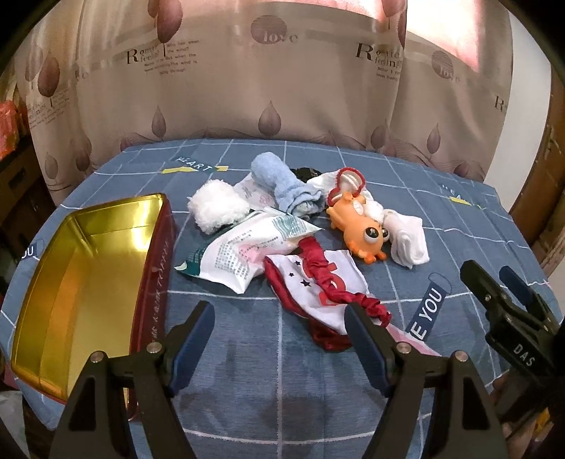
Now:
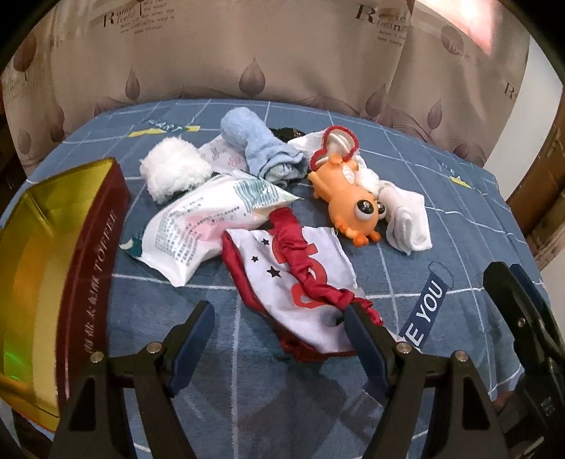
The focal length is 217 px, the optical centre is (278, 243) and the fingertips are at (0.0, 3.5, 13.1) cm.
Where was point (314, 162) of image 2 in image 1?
[330, 199]
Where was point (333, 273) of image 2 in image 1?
[350, 284]
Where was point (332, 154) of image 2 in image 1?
[344, 192]
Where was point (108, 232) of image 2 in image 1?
[164, 255]
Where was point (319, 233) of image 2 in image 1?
[337, 255]
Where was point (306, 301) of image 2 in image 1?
[330, 303]
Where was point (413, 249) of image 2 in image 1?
[413, 263]
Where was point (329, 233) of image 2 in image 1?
[345, 254]
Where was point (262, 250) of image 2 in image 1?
[296, 268]
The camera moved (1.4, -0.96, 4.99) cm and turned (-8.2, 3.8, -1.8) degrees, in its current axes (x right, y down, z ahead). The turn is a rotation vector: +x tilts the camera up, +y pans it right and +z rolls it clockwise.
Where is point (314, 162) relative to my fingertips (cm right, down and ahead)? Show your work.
Same point in image 1: (330, 199)
Lens distortion: small
Corrected for the turn = (330, 199) rotated by (8.2, -3.8, 1.8) degrees = (319, 168)
Shift in y = 168 - 162 = 6 px, too small to triangulate
Depth ≈ 19.5 cm
Right of the camera ≈ 3.4 cm
Down from the camera ≈ -7.8 cm
From the fingertips = (right, down, depth) - fingertips = (3.4, -7.8, 19.5) - (0.0, 3.5, 13.1) = (3.4, -11.3, 6.4) cm
Between the fingers? no
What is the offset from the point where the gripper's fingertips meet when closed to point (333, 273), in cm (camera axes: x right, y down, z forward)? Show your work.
Same point in image 1: (350, 284)
Lens distortion: small
Corrected for the turn = (350, 284) rotated by (8.2, -3.8, 1.8) degrees = (332, 254)
Shift in y = 254 - 273 = -19 px
Pixels from centre = 254 - 243 = 11 px
Depth = (focal length * move down - pixels from centre * move ahead) / shift = (217 * (-0.96) - 11 * 4.99) / (-19) = (-208.32 - 54.89) / (-19) = -263.21 / (-19) = 13.9 cm
Right of the camera = (x - centre x) * depth / focal length = (333 - 278) * 13.9 / 217 = 3.5 cm
Down from the camera = (y - centre y) * depth / focal length = (273 - 243) * 13.9 / 217 = 1.9 cm
From the fingertips = (right, down, depth) - fingertips = (3.5, 1.9, 13.9) - (0.0, 3.5, 13.1) = (3.5, -1.6, 0.8) cm
Between the fingers? maybe
